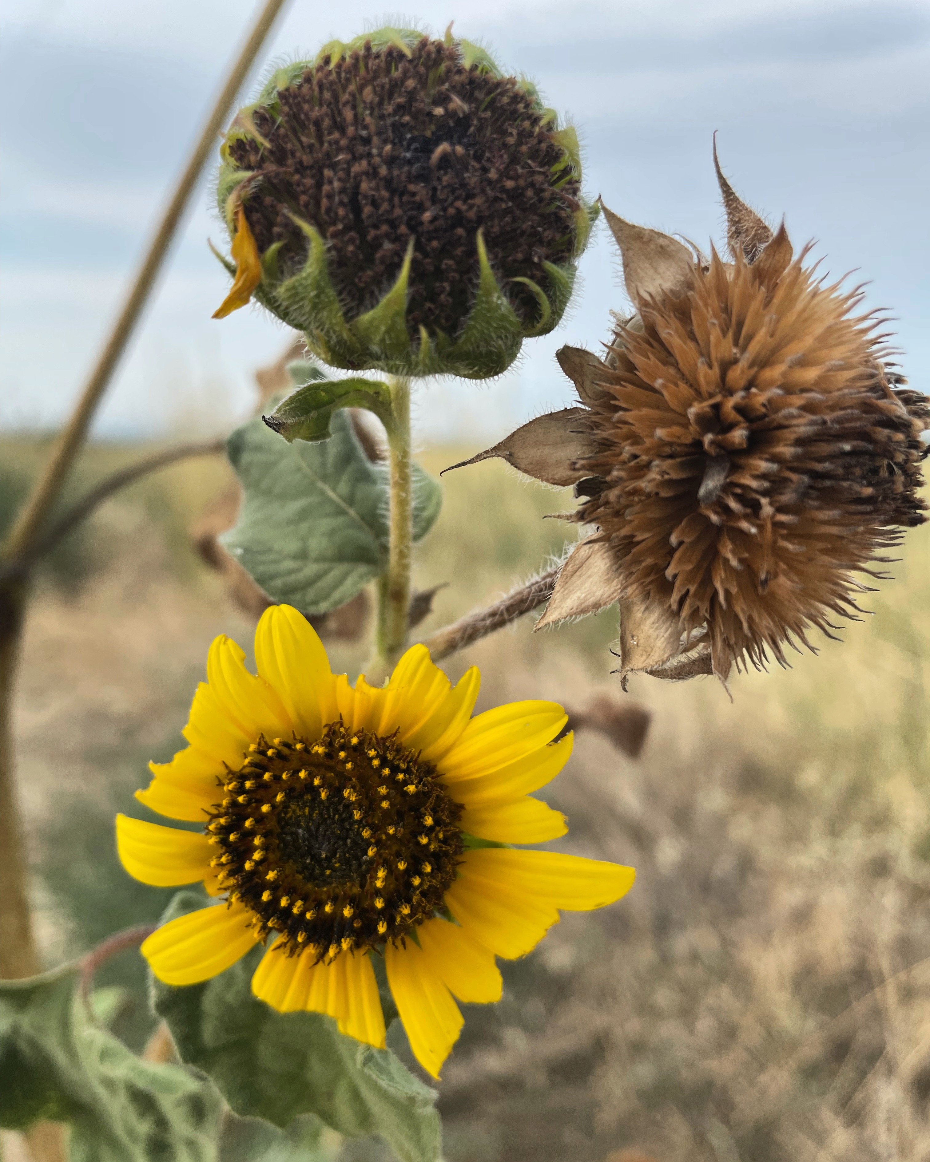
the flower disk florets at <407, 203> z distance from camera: 0.146m.
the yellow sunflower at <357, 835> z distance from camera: 0.162m.
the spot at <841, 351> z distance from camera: 0.153m.
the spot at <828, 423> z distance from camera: 0.150m.
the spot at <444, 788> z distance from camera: 0.163m.
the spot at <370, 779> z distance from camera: 0.162m.
